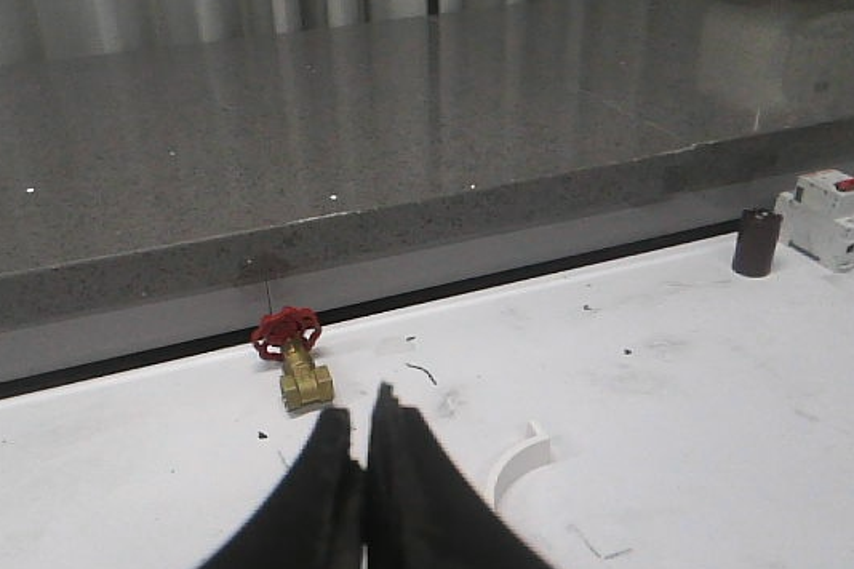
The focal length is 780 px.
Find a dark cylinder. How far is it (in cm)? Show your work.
Pixel: (762, 224)
Endpoints: (748, 275), (764, 209)
Size in the image = √((764 - 748)² + (275 - 209)²) = 68 px
Actual size ≈ 5.5 cm
Distance = focal length · actual size / size in the image = 780 · 5.5 / 68 = 63.1 cm
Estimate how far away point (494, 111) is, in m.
0.779
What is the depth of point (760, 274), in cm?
65.9
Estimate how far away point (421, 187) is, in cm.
62.6
